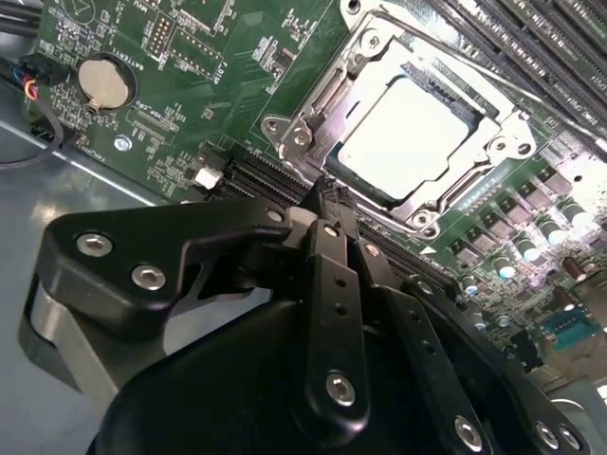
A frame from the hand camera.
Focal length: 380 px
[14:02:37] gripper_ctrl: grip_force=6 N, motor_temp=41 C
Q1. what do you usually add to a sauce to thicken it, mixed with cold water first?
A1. cornstarch

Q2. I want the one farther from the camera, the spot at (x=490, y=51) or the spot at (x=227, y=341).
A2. The spot at (x=490, y=51)

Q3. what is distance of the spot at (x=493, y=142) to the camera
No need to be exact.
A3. ~15 centimetres

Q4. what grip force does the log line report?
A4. 6 N

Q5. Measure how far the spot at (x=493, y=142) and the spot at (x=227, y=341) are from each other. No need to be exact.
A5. ~14 centimetres

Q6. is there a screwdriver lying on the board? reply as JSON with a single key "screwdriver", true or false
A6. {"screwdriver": false}

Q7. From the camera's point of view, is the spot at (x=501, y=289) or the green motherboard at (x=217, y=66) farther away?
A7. The spot at (x=501, y=289)

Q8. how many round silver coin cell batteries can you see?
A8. just one

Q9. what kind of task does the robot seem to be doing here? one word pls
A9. assembly

